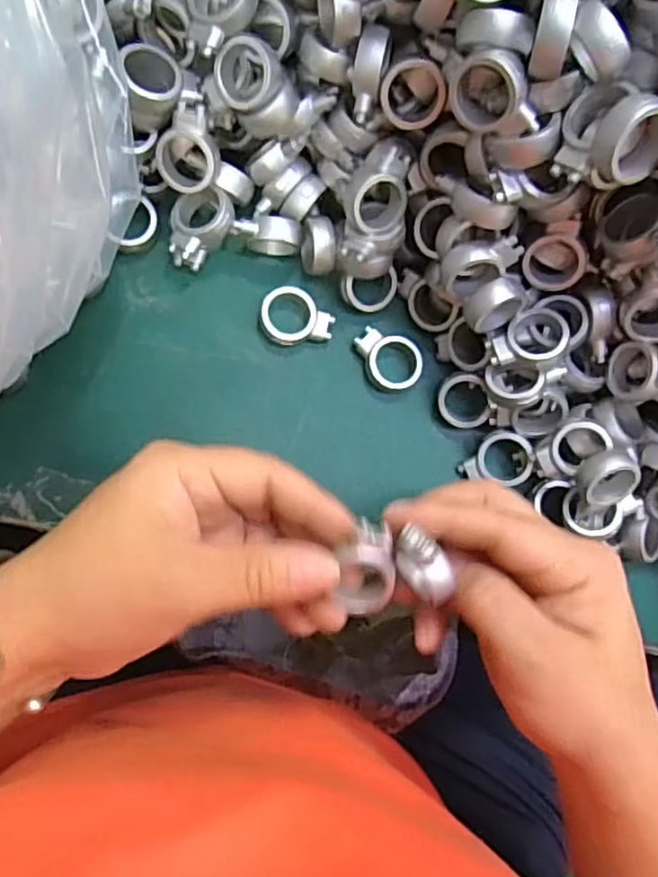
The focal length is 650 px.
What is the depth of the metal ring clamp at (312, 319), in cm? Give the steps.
Opposite edges: (258, 319), (335, 319)
Physical span ≈ 3.6 cm
Span in pixels = 335 - 258 = 77 px
Distance = focal length * physical span / span in pixels = 650 * 3.6 / 77 = 30.4 cm
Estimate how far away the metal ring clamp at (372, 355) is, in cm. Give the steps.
Opposite edges: (357, 353), (421, 354)
Physical span ≈ 3.1 cm
Span in pixels = sqrt((421 - 357)^2 + (354 - 353)^2) = 64 px
Distance = focal length * physical span / span in pixels = 650 * 3.1 / 64 = 31.5 cm
